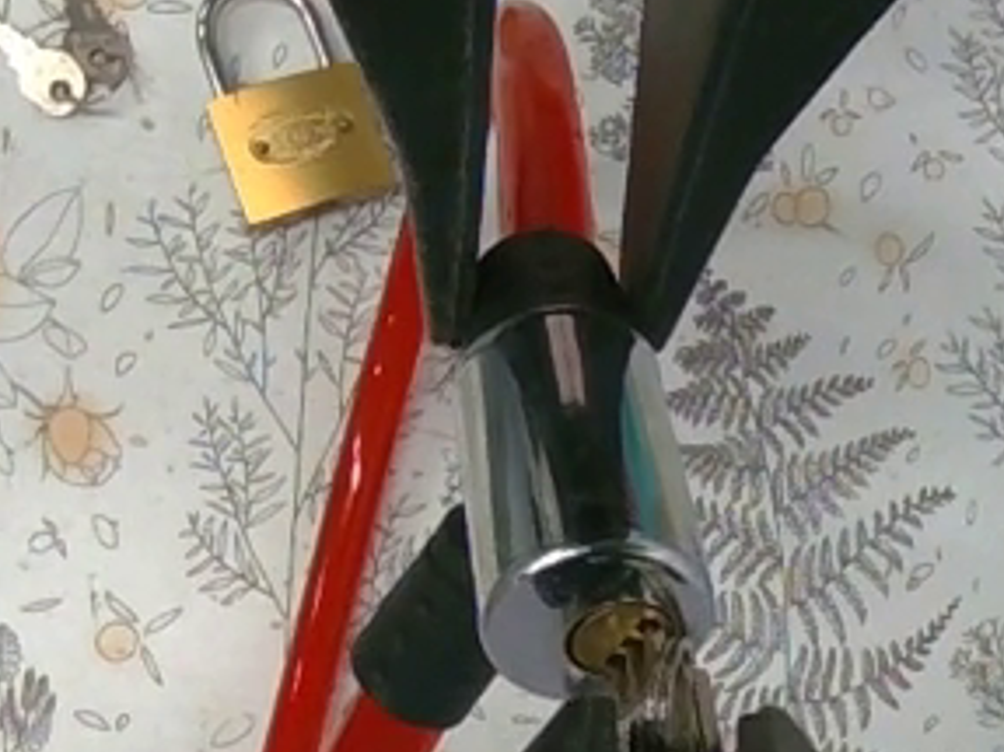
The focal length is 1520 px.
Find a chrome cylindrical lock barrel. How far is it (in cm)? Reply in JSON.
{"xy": [589, 564], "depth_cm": 15.1}
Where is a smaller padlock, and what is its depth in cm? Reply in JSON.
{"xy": [302, 138], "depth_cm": 35.4}
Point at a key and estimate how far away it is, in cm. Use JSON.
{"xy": [43, 68], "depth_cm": 34.8}
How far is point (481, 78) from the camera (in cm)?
14.6
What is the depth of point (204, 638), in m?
0.355
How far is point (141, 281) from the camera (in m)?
0.354
